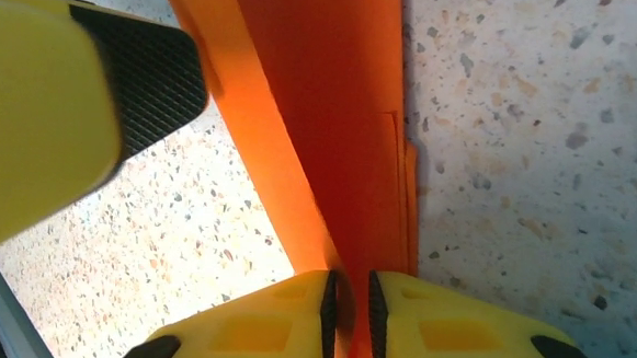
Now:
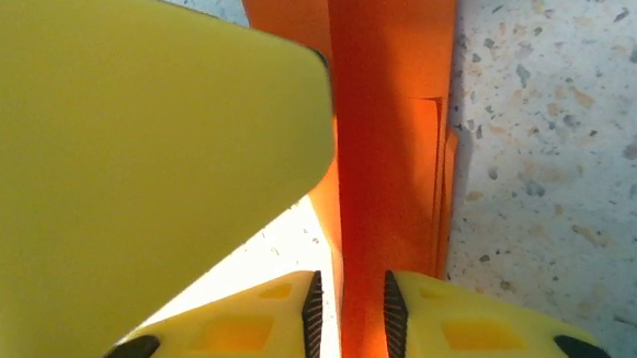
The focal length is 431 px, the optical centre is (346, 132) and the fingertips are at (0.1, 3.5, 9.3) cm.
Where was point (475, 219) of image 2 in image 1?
[424, 215]
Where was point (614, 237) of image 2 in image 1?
[559, 228]
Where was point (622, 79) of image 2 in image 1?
[563, 66]
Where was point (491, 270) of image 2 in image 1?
[441, 267]
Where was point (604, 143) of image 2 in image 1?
[547, 133]
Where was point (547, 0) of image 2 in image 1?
out of view
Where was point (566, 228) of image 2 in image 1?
[513, 221]
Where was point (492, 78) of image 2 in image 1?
[437, 68]
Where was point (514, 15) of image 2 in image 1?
[457, 3]
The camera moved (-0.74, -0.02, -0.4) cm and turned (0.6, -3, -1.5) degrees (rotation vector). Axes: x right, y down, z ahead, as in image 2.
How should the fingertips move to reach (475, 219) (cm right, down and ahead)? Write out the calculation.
Match in image 1: (424, 215)
Lens distortion: small
Corrected for the turn = (424, 215) rotated by (-0.6, 3, 1.5) degrees = (445, 223)
Disparity in x = 445 − 475 = -30 px
Pixels from centre = 445 − 346 = 99 px
Depth = (focal length × move right − pixels from centre × move ahead) / disparity = (431 × (-0.74) − 99 × (-0.4)) / (-30) = (-318.94 − (-39.6)) / (-30) = -279.34 / (-30) = 9.3 cm
Right of the camera = (x − centre x) × depth / focal length = (475 − 346) × 9.3 / 431 = 2.8 cm
Down from the camera = (y − centre y) × depth / focal length = (219 − 132) × 9.3 / 431 = 1.9 cm
Offset = (right, down, depth) − fingertips = (2.8, 1.9, 9.3) − (0.1, 3.5, 9.3) = (2.7, -1.6, 0.0) cm
Would closing now pinch that exact spot? maybe
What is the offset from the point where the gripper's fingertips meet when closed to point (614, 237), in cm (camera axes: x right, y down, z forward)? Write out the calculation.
Match in image 1: (559, 228)
Lens distortion: small
Corrected for the turn = (559, 228) rotated by (-0.6, 3, 1.5) degrees = (586, 242)
Disparity in x = 586 − 614 = -28 px
Pixels from centre = 586 − 346 = 240 px
Depth = (focal length × move right − pixels from centre × move ahead) / disparity = (431 × (-0.74) − 240 × (-0.4)) / (-28) = (-318.94 − (-96)) / (-28) = -222.94 / (-28) = 8.0 cm
Right of the camera = (x − centre x) × depth / focal length = (614 − 346) × 8.0 / 431 = 5.0 cm
Down from the camera = (y − centre y) × depth / focal length = (237 − 132) × 8.0 / 431 = 1.9 cm
Offset = (right, down, depth) − fingertips = (5.0, 1.9, 8.0) − (0.1, 3.5, 9.3) = (4.9, -1.6, -1.3) cm
Would closing now pinch that exact spot? no
